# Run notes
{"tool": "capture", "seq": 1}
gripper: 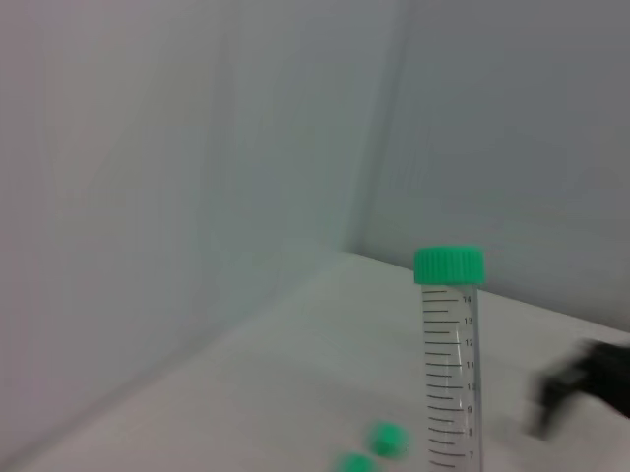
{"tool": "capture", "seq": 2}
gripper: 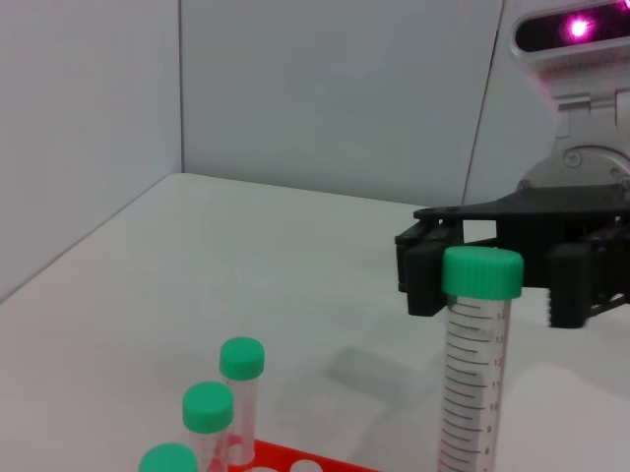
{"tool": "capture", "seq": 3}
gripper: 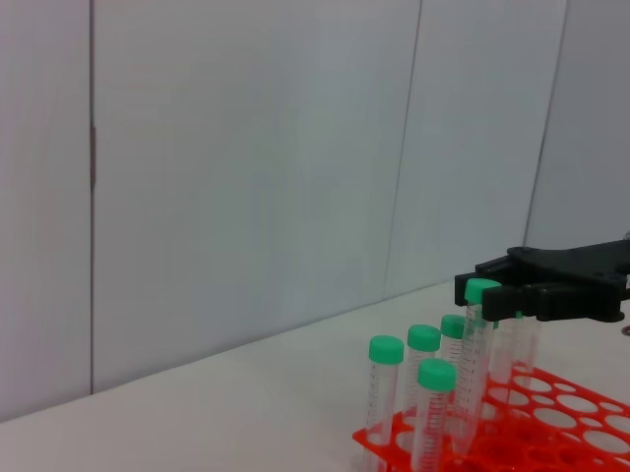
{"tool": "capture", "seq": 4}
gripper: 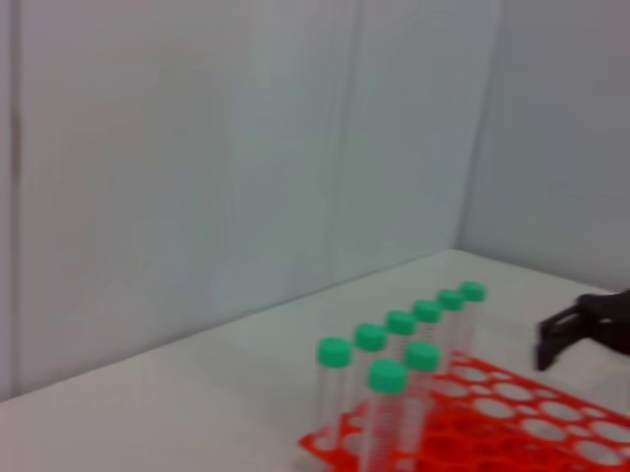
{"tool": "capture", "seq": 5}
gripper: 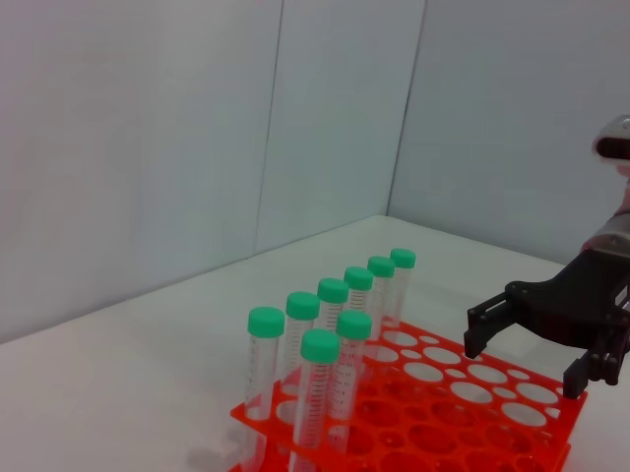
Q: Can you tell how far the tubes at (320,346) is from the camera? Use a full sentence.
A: The tubes at (320,346) are at a depth of 0.325 m.
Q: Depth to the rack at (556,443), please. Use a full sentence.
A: Relative to the camera, the rack at (556,443) sits at a depth of 0.395 m.
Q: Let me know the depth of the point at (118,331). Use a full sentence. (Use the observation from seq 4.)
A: The point at (118,331) is at a depth of 0.535 m.
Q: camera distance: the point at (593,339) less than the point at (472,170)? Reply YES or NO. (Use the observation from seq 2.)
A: YES
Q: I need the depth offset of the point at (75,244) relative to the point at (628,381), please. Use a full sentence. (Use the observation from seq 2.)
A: Along the optical axis, the point at (75,244) is offset behind the point at (628,381) by 0.109 m.
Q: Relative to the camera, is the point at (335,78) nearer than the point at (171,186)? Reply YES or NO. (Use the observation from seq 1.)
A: NO
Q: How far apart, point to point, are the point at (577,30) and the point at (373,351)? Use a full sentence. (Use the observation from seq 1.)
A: The estimated distance from the point at (373,351) to the point at (577,30) is 0.440 m.
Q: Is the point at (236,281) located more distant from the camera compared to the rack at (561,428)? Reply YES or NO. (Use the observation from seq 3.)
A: YES
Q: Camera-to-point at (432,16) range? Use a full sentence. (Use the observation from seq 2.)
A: The estimated depth of the point at (432,16) from the camera is 0.686 m.
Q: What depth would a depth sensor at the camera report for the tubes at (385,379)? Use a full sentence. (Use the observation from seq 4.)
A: Measured from the camera, the tubes at (385,379) are 0.330 m away.
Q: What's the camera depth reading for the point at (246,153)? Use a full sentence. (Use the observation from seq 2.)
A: The point at (246,153) is at a depth of 0.787 m.
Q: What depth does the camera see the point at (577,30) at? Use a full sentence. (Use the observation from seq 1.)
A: The distance between the lens and the point at (577,30) is 0.703 m.
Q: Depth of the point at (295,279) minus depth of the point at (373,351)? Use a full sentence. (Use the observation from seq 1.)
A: Relative to the point at (373,351), the point at (295,279) is further back by 0.101 m.
